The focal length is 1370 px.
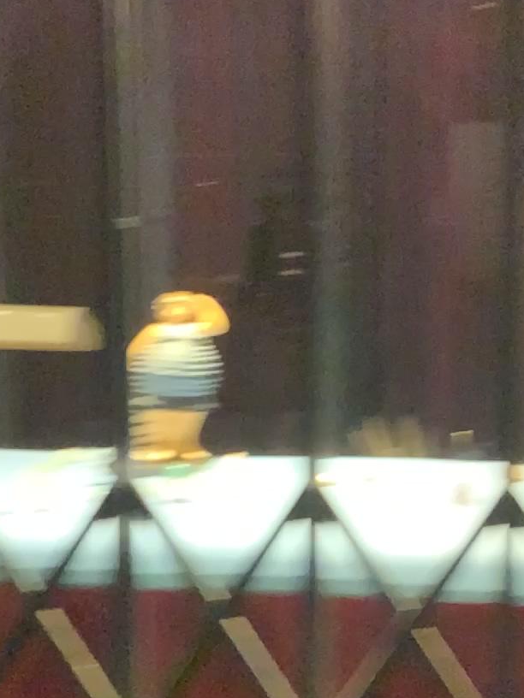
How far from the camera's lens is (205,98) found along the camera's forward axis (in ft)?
14.2

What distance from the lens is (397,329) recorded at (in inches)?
172

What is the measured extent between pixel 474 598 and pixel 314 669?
149 millimetres

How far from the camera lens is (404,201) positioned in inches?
169

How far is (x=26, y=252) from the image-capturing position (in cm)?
447

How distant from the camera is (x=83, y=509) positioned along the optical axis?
48.6 inches

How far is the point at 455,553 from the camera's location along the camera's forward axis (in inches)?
44.5

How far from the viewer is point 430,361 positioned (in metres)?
4.46

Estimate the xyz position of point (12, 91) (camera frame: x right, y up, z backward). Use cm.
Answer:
(-77, 80, -435)

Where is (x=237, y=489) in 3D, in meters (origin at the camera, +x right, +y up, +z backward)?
(-0.02, -0.13, -1.27)

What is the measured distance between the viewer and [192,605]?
1174 millimetres

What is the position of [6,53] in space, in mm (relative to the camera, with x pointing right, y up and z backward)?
(-787, 916, -4313)

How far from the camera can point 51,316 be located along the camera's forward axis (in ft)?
14.7
